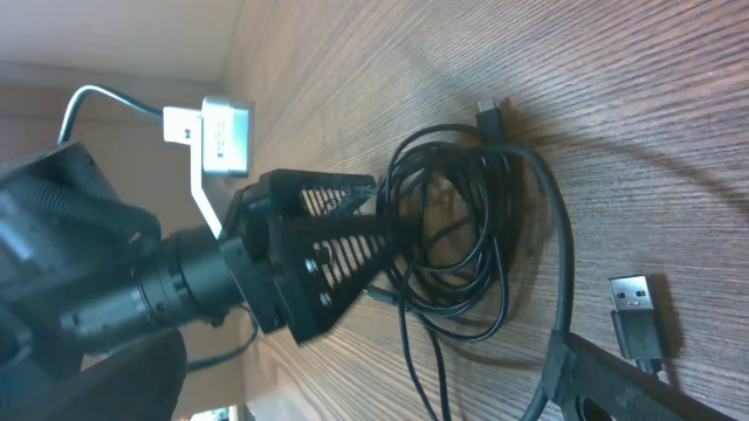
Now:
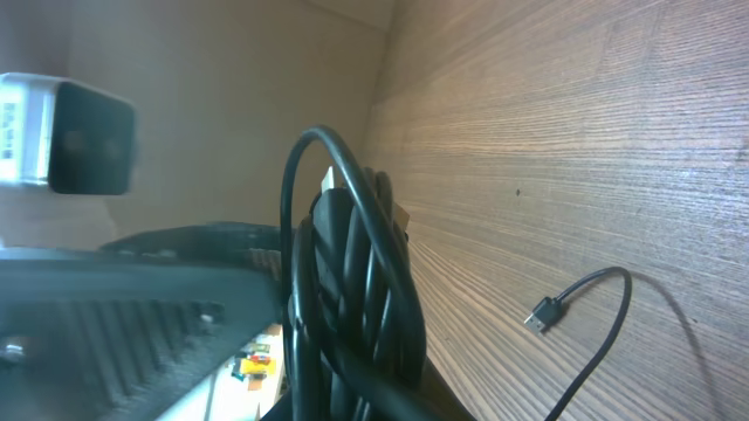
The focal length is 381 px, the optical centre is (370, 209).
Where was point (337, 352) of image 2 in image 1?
on the gripper
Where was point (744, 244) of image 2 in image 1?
hidden
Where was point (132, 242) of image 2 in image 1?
moved
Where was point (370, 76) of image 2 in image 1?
hidden
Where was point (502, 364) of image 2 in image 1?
[343, 376]
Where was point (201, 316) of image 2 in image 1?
moved
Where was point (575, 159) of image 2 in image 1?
hidden
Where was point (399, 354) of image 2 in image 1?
on the gripper
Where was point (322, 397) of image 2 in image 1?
on the gripper
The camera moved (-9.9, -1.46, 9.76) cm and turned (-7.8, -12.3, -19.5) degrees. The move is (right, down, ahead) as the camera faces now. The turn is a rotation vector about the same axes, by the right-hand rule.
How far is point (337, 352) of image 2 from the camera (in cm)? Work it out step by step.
Same point in image 1: it moves with the camera, so can't triangulate
Estimated depth: about 7.6 cm
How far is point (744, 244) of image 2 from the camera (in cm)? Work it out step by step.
Same point in image 1: hidden, so can't triangulate
Estimated depth: about 17.6 cm
